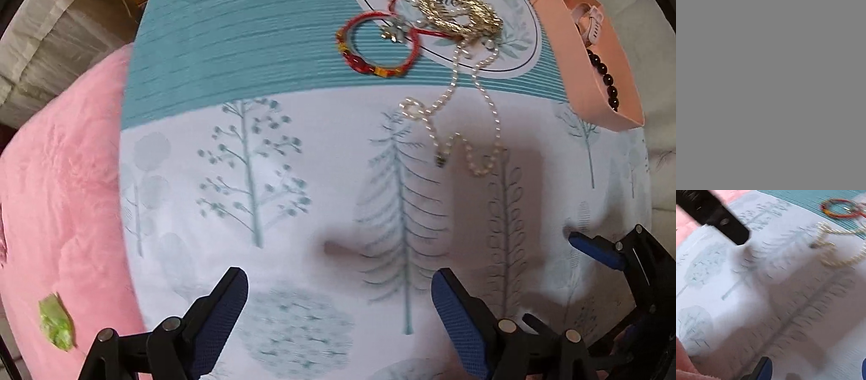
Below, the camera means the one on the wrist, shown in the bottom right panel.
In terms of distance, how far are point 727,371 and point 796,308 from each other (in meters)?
0.099

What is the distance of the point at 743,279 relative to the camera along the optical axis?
20.8cm

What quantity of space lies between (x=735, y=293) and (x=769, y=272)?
49mm

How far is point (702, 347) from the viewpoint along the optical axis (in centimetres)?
17.7

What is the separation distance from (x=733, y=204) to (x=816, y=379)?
374 millimetres

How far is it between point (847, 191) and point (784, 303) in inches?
10.50

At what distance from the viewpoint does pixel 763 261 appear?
0.701ft

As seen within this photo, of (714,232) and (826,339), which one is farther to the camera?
(714,232)

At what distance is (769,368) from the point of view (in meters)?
0.109

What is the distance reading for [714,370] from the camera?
0.158 m

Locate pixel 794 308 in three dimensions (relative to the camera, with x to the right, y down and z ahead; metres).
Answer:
(0.024, 0.024, 0.165)

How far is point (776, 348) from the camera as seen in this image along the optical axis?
14.9cm

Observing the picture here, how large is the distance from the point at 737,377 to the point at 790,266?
0.137m

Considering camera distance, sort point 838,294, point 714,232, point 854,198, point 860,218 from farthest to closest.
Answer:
1. point 714,232
2. point 854,198
3. point 860,218
4. point 838,294

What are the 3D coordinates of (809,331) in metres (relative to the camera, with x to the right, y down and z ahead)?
(0.036, 0.044, 0.148)

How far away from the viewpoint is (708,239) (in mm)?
294

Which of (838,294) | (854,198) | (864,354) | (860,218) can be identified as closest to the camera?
(864,354)

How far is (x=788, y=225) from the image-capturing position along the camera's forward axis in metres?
0.241

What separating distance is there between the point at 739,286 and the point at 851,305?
0.437 feet

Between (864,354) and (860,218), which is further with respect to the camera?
(860,218)

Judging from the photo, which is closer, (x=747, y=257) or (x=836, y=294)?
(x=836, y=294)

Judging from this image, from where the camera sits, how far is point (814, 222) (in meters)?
0.231

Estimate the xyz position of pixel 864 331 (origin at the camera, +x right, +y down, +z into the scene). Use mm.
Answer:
(86, 42, 130)
